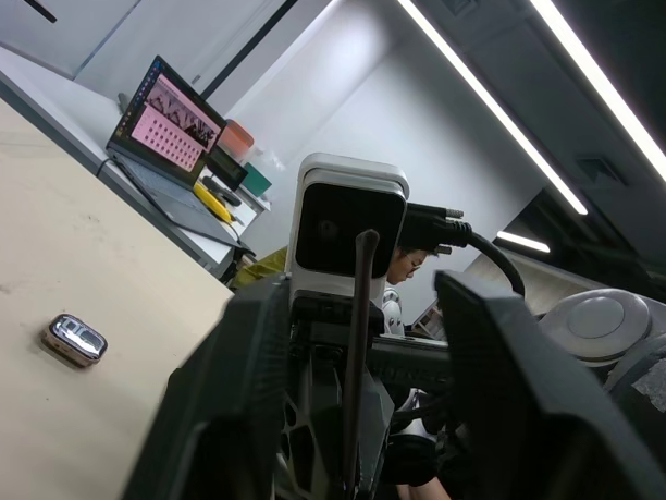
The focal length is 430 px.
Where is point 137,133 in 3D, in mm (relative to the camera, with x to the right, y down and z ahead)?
(-455, -271, 983)

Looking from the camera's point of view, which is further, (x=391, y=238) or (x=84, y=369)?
(x=84, y=369)

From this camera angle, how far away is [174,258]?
23.97 inches

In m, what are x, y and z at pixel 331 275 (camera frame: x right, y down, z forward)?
(-0.001, 0.011, 0.186)

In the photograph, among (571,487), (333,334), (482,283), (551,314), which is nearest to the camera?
(571,487)

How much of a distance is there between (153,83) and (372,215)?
95.7 centimetres

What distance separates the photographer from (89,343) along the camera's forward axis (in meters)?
0.295

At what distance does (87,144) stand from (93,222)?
501 millimetres

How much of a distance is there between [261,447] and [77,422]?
9.56 inches

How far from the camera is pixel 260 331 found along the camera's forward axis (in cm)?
7.0

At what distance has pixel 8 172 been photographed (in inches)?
16.62

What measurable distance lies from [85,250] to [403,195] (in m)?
0.372

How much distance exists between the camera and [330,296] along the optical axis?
177 mm

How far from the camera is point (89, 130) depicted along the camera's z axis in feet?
3.226

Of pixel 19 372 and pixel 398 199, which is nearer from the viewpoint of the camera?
pixel 398 199

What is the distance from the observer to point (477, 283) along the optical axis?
87 mm

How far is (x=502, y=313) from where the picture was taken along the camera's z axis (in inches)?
2.86

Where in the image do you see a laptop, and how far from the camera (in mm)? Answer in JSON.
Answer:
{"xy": [168, 121], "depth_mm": 1039}
